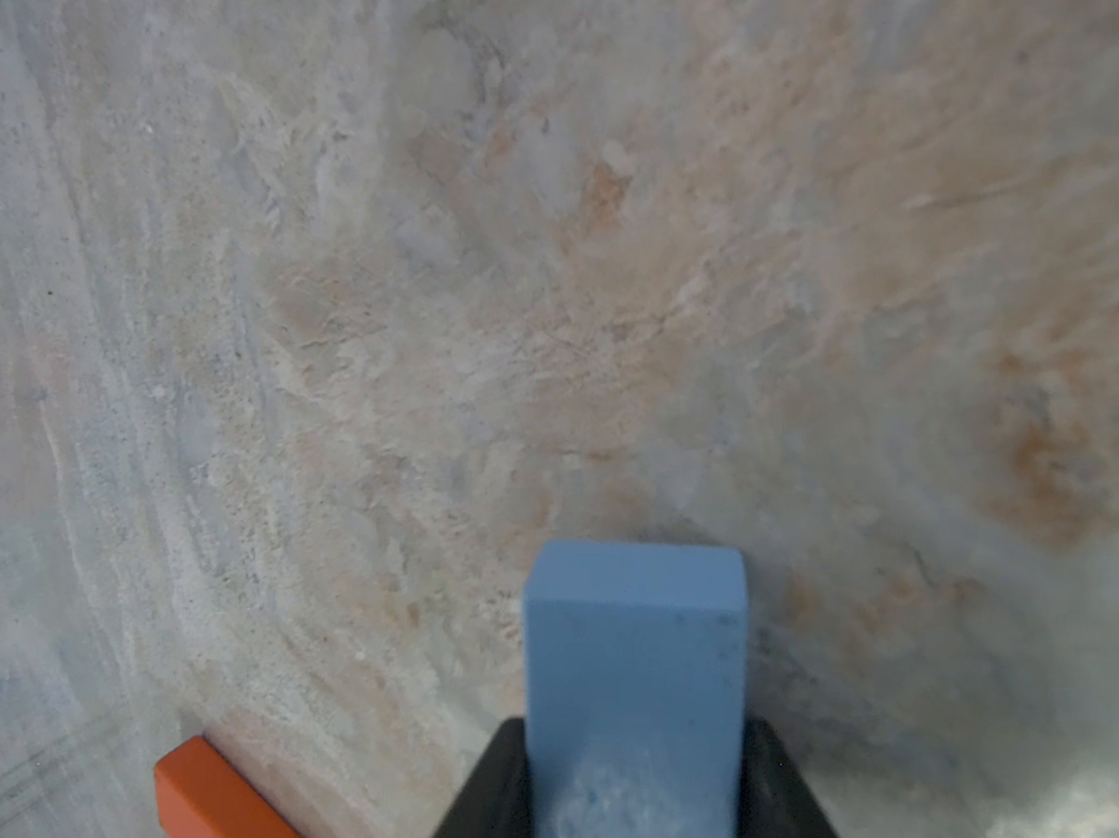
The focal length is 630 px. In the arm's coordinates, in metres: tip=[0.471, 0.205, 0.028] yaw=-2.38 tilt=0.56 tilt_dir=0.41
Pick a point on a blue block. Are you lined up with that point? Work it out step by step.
Blue block: at (633, 613)
Spot straight below the gripper: (643, 754)
Error right in the picture ≈ 0.004 m
Error up in the picture ≈ 0.031 m
Picture right, in the arm's axes = (cos(yaw), sin(yaw)) = (cos(-2.38), sin(-2.38)) = (-0.724, -0.690)
Picture up, in the arm's axes = (-sin(yaw), cos(yaw)) = (0.690, -0.724)
Move = error right × picture right + error up × picture up = 0.004 × (-0.724, -0.690) + 0.031 × (0.690, -0.724) = (0.018, -0.025) m
Goal = tip + move = (0.471, 0.205) + (0.018, -0.025) = (0.489, 0.180) m
Length of the move = √(0.018² + (-0.025)²) = 0.031 m
Lined up (within 0.02 m)? 0.031 ≥ 0.02, so no
